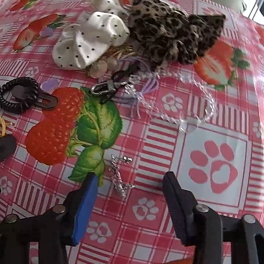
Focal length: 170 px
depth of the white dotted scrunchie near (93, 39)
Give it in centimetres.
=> approximately 13.6 cm
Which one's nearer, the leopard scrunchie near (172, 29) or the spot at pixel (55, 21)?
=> the leopard scrunchie near (172, 29)
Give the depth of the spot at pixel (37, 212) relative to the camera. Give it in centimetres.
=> approximately 11.5 cm
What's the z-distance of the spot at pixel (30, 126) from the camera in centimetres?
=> approximately 13.9 cm
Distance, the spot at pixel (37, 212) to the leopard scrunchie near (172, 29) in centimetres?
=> approximately 20.5 cm
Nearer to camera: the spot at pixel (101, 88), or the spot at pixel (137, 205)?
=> the spot at pixel (137, 205)
